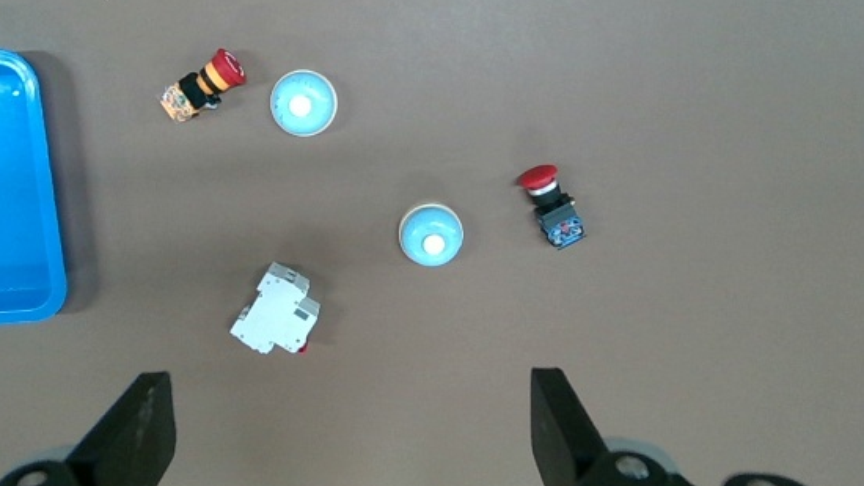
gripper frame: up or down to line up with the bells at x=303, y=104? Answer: Up
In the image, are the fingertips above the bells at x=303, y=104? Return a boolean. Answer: False
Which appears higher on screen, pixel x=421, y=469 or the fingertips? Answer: The fingertips
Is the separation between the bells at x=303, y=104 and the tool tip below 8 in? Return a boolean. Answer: False
